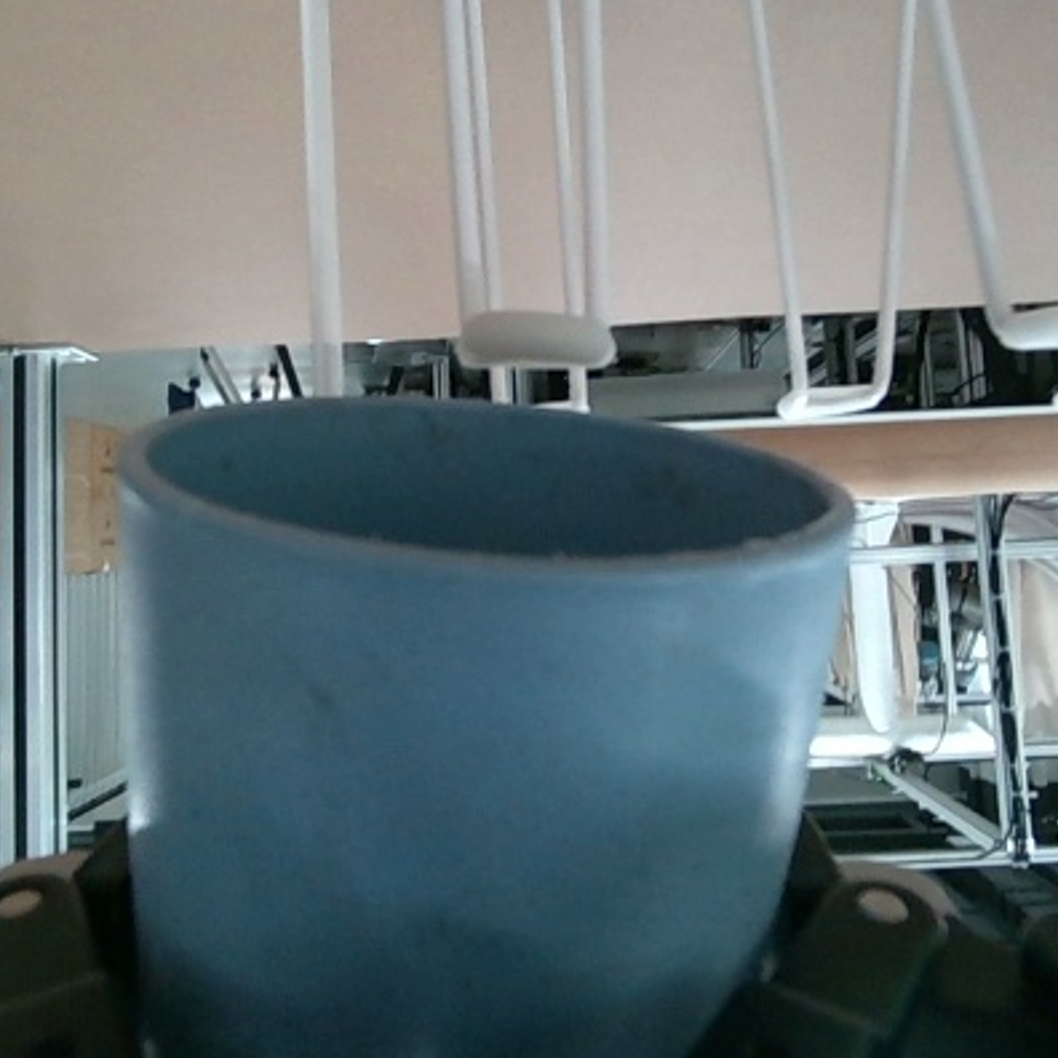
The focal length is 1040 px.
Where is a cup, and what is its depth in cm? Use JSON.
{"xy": [476, 663], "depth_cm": 7.6}
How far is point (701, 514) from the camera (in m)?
0.135
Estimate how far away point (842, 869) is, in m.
0.118
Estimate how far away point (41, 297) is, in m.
0.693
